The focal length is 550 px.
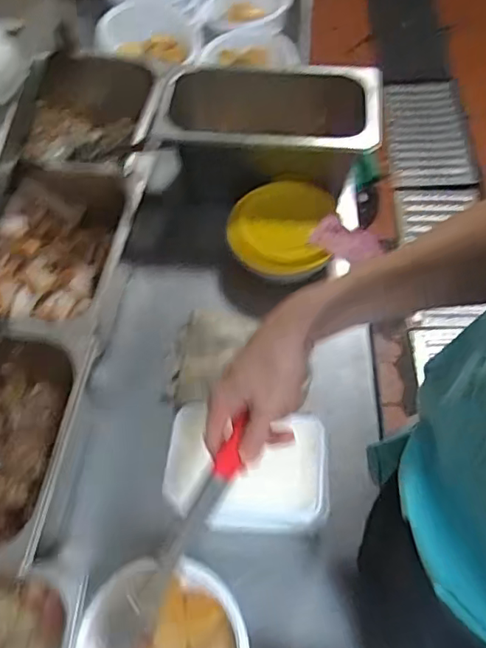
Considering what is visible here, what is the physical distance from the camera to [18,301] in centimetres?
74.7

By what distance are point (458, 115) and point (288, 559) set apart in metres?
2.200

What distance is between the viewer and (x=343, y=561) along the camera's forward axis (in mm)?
654

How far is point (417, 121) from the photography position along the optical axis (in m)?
2.259

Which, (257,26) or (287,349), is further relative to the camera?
(257,26)

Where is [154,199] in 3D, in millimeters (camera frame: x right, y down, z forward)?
(-145, -200, 894)

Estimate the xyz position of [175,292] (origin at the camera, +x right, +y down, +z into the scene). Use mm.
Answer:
(-109, -48, 868)

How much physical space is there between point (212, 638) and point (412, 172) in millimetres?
2007

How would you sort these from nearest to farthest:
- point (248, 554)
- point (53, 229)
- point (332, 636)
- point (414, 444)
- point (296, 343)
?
1. point (296, 343)
2. point (414, 444)
3. point (332, 636)
4. point (248, 554)
5. point (53, 229)

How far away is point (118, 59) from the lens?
956 millimetres

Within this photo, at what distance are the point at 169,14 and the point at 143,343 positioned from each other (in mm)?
693

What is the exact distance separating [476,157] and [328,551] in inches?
84.90

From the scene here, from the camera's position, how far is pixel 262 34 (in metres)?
1.117

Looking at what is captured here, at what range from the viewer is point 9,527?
63.3 centimetres

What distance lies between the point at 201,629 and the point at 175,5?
107.6cm

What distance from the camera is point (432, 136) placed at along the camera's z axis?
2.294 m

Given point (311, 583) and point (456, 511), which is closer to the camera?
point (456, 511)

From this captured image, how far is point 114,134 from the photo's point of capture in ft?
3.375

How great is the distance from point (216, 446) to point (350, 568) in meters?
0.294

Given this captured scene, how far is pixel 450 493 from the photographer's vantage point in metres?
0.449

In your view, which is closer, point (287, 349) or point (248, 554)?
point (287, 349)

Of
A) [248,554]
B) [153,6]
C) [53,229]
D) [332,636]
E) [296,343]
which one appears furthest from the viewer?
[153,6]

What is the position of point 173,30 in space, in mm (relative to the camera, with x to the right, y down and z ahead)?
(-143, -593, 1140)
